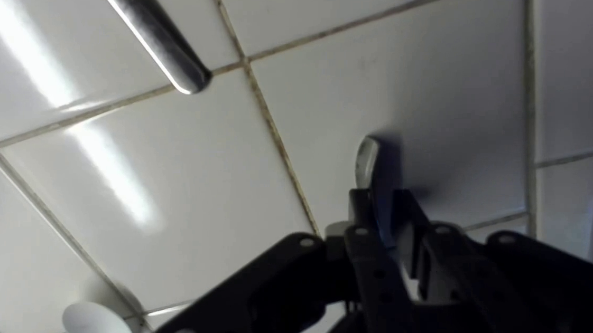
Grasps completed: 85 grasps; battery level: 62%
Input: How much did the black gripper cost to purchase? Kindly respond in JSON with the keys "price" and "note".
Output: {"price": null, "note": "The price of the gripper cannot be determined from the photo."}
Input: How distant is the spot near (169, 44) from the spot near (366, 160)?
Output: Approximately 8.8 centimetres.
Input: Does the spot at (123, 260) lie beyond 9 centimetres of the camera? (Y/N)
Output: Y.
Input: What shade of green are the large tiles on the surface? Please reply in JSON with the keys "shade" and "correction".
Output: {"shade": null, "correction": "The tiles are not green; they are white or pale grey."}
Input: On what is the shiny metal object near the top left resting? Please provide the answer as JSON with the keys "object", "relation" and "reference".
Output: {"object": "shiny metal object", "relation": "on", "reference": "tiled surface"}
Input: Which one's nearer, the spot near (169, 44) or the spot near (366, 160)?
Output: The spot near (169, 44).
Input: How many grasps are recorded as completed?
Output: 85 grasps
